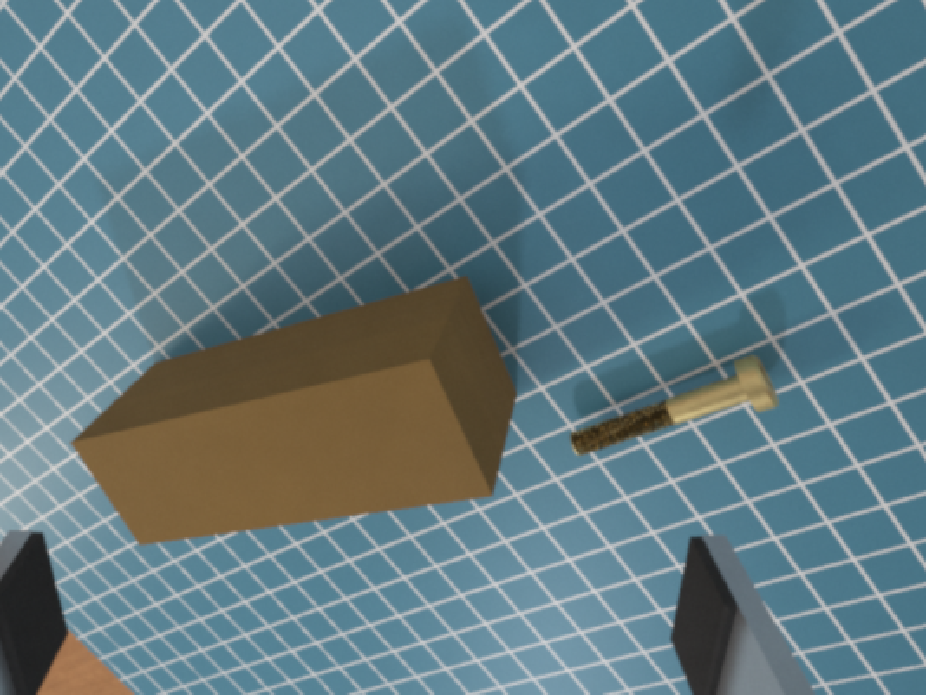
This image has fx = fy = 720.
<question>Which way should the end effector shift to line up with the bolt at column 682, row 408, left or right?</question>
<answer>right</answer>
<question>Do I correct left or right to get aligned with the block at column 311, row 422?</question>
<answer>left</answer>
<question>How would the gripper need to translate, in its own coordinates, for its tips to touch point column 274, row 193?</question>
<answer>left by 24 millimetres, up by 48 millimetres, forward by 71 millimetres</answer>
<question>From the wrist camera, does point column 432, row 624 show up left or right of the gripper?</question>
<answer>right</answer>
